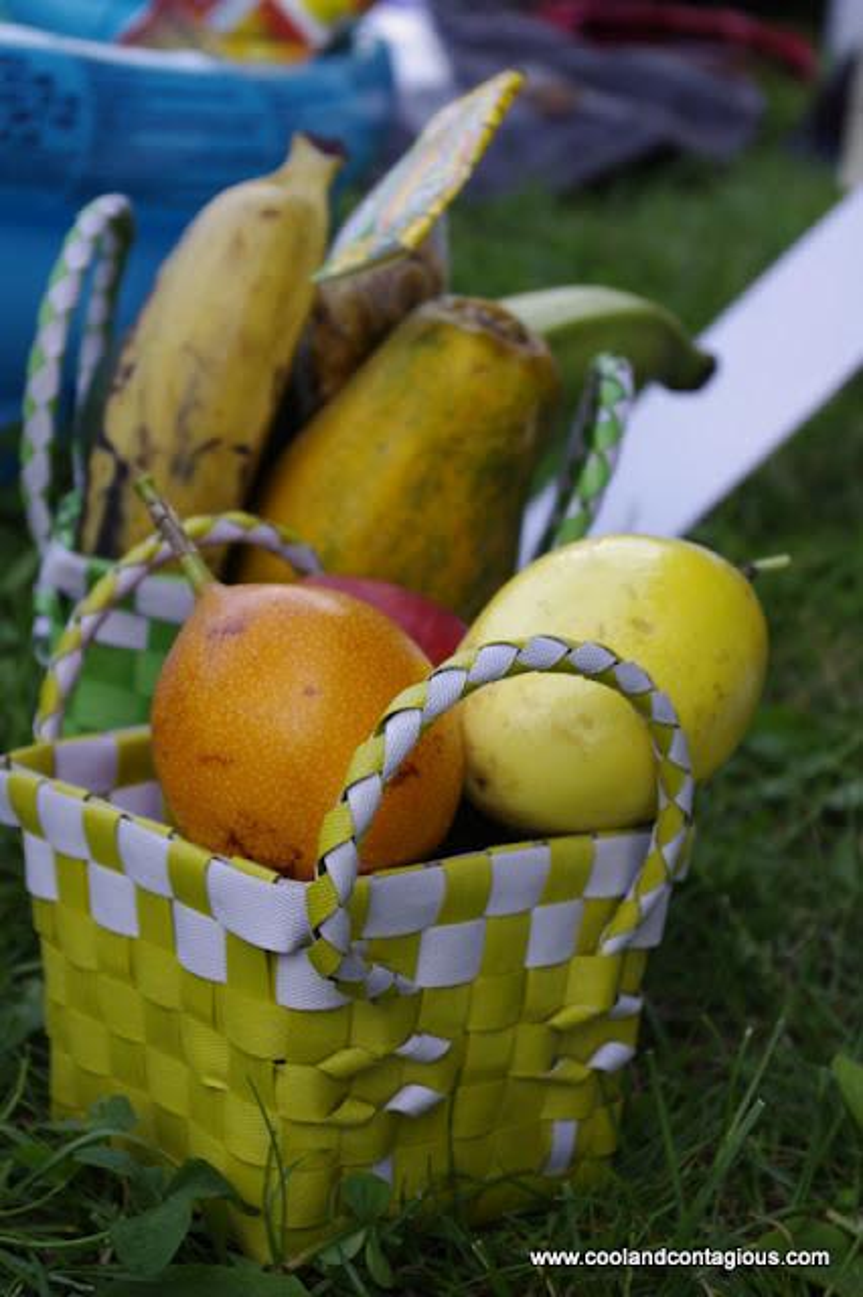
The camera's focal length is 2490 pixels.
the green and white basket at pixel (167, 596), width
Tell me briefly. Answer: About 138 millimetres across.
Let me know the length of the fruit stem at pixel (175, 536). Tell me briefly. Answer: 30 millimetres end to end.
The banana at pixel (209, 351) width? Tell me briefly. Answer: The banana at pixel (209, 351): about 43 millimetres.
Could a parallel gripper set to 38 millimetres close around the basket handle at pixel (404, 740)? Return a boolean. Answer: False
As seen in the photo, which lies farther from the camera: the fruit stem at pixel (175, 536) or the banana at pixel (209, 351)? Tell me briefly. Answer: The banana, by depth.
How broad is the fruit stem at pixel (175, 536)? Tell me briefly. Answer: Around 5 millimetres, I'd say.
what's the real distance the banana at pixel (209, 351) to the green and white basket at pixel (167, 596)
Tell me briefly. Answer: Just about 73 millimetres.
